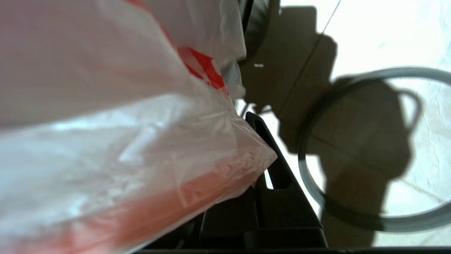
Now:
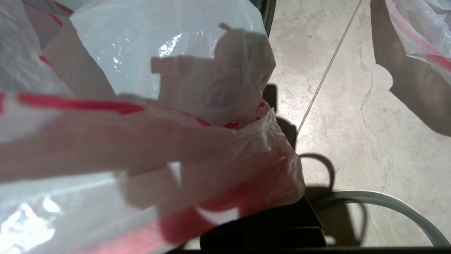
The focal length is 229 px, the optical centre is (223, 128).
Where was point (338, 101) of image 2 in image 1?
out of view
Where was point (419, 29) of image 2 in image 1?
out of view
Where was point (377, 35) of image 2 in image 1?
out of view
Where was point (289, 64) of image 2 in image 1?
out of view
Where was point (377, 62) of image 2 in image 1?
out of view
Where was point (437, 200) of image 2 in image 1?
out of view
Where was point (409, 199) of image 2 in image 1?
out of view
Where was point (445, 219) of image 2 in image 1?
out of view
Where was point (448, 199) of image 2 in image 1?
out of view
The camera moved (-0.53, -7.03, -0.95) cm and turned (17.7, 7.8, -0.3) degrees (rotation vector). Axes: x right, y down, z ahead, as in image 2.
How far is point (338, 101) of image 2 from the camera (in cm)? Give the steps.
Same point in image 1: out of view, so can't triangulate
Estimated depth ≈ 33.3 cm
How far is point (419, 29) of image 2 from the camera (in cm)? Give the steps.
Same point in image 1: out of view, so can't triangulate
Estimated depth ≈ 26.8 cm
